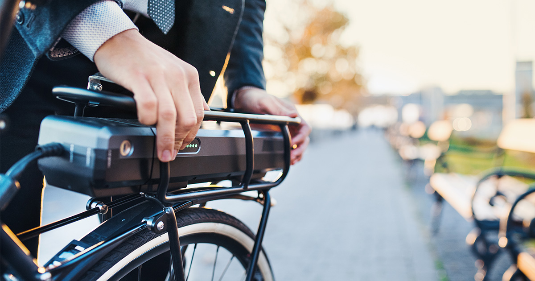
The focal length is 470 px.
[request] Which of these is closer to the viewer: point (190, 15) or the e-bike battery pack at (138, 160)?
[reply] the e-bike battery pack at (138, 160)
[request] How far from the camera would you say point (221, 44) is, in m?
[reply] 0.946m
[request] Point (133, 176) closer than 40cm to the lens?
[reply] no
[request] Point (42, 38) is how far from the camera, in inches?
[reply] 25.1in
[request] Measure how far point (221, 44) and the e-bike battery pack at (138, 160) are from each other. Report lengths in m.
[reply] 0.381m
